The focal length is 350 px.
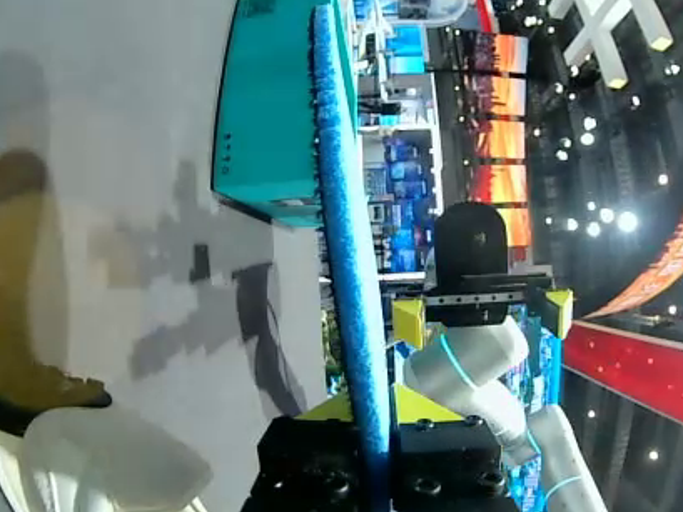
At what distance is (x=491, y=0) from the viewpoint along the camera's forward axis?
576.3 cm

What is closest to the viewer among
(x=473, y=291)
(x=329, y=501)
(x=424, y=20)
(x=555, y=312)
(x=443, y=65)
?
(x=329, y=501)

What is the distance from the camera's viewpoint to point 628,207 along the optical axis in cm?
393.9

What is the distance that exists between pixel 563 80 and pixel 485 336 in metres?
6.794

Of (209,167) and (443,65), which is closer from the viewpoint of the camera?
(209,167)

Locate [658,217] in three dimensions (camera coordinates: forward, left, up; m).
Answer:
(3.321, -4.227, 0.543)

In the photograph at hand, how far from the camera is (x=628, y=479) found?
3.226m

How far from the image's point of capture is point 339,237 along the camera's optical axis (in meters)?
0.069

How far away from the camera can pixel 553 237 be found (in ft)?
19.074

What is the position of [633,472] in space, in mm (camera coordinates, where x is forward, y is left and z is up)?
(3167, -4226, -3365)

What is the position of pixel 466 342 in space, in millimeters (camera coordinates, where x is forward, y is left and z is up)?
(440, -164, -117)

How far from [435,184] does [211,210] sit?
256.25 inches

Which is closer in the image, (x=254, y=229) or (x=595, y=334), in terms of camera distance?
(x=254, y=229)

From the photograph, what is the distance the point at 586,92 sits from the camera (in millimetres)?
4561

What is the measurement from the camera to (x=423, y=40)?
6265 millimetres

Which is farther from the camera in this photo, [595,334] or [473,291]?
[595,334]

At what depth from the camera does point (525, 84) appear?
6.008 metres

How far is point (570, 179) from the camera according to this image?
531.4 cm

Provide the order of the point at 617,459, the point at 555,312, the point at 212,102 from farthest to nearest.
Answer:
the point at 617,459 → the point at 212,102 → the point at 555,312

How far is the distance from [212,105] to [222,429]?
37.4cm

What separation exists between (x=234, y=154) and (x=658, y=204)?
5276 millimetres

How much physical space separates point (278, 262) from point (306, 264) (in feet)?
0.685

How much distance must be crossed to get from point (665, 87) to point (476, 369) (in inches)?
207.56
